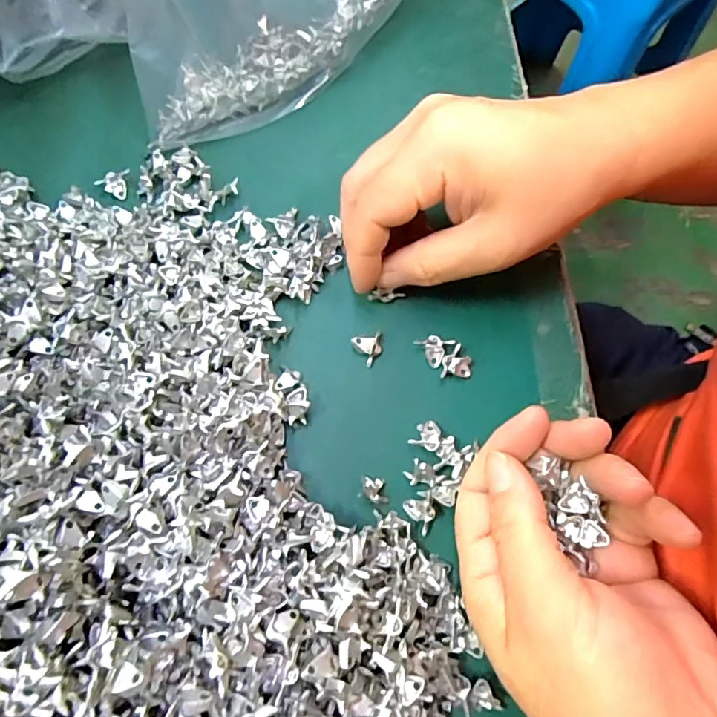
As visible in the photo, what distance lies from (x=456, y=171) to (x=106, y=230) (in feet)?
0.560

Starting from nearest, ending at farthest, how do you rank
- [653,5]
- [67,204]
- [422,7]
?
[67,204], [422,7], [653,5]

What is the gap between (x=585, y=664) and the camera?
14.0cm

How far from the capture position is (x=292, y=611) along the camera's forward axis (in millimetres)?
182

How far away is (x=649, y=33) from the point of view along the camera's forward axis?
0.780 m

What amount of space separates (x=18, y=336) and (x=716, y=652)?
0.280 meters

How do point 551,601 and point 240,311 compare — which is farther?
point 240,311

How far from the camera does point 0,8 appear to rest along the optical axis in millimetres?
284

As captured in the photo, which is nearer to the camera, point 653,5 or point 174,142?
point 174,142

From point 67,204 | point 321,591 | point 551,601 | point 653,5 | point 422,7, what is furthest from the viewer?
point 653,5

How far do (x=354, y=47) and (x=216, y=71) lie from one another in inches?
3.16

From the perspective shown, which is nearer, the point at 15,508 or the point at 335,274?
the point at 15,508

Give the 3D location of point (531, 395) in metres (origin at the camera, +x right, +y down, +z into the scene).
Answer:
(0.080, 0.017, 0.237)

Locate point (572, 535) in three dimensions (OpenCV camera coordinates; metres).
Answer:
(0.076, 0.063, 0.181)

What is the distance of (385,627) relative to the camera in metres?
0.185

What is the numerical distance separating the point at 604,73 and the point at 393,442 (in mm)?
891

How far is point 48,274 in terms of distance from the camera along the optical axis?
230 mm

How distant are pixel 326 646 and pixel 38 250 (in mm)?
209

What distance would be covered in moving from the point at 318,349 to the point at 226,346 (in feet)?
0.138

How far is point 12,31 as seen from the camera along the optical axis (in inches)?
11.25

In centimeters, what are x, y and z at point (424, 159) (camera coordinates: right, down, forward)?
(2.4, -7.3, 18.8)

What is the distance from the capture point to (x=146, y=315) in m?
0.236

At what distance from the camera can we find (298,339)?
24.5 centimetres
